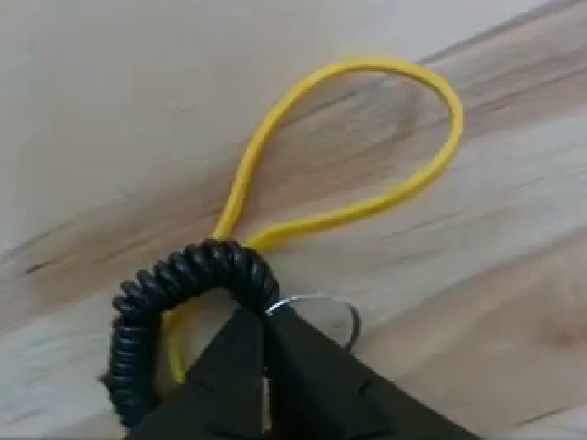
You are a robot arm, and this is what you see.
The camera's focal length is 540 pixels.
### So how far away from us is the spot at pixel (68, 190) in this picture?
~10.6cm

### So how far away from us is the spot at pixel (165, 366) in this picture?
~11.5cm

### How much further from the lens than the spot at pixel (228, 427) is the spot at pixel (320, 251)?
~5.4cm

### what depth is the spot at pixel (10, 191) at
~10.5cm

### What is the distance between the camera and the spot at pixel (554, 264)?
~11.8cm

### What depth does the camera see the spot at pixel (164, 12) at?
~10.0cm

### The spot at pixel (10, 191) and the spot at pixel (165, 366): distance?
~5.1cm

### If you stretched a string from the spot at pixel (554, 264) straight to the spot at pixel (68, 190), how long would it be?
~10.2cm

